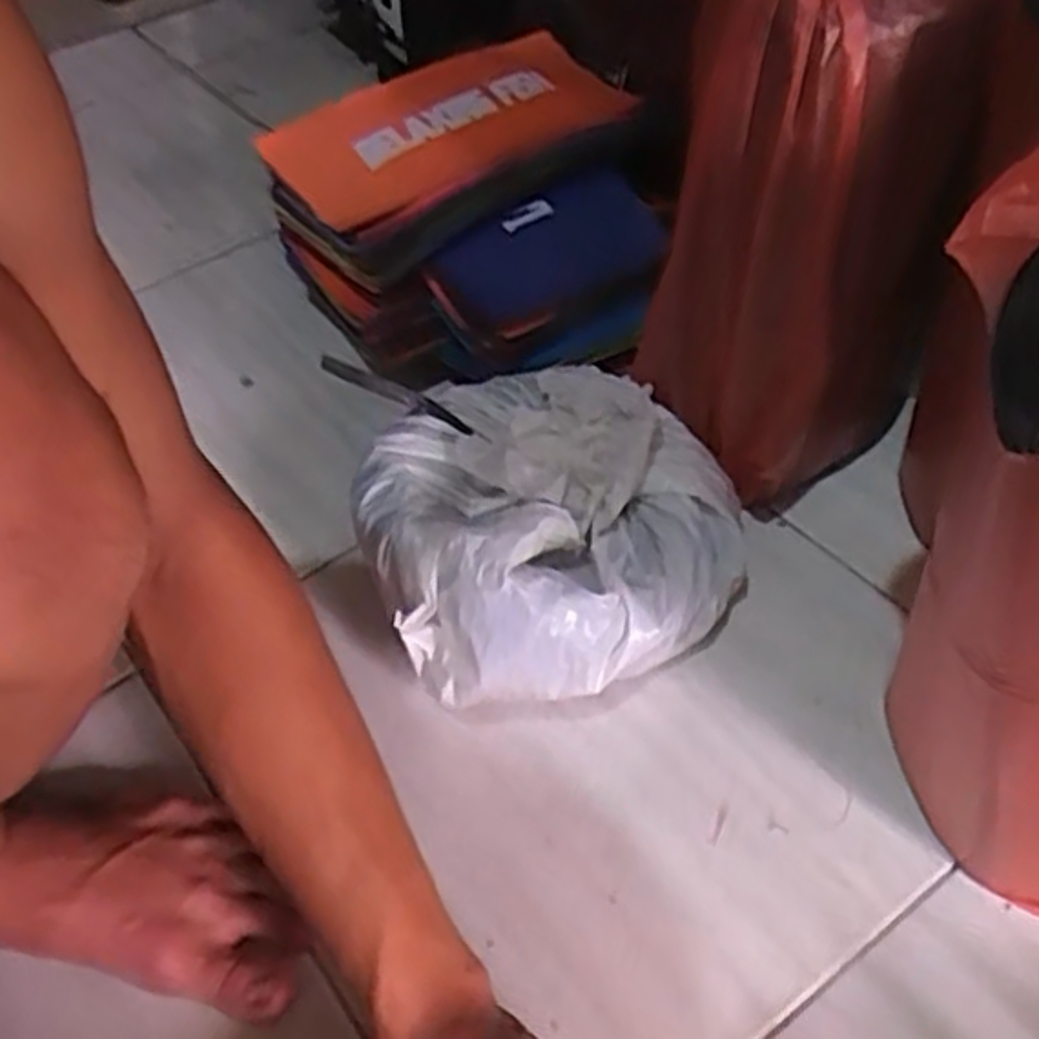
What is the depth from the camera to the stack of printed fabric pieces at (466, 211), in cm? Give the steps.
Edge pixels: (257, 150), (672, 152)
Physical size across the line of sight ~ 32.6 cm
Apparent size = sqrt((672 - 257)**2 + (152 - 150)**2) = 415 px
Focal length ~ 1070 px
Distance = focal length * physical size / apparent size = 1070 * 32.6 / 415 = 84.1 cm
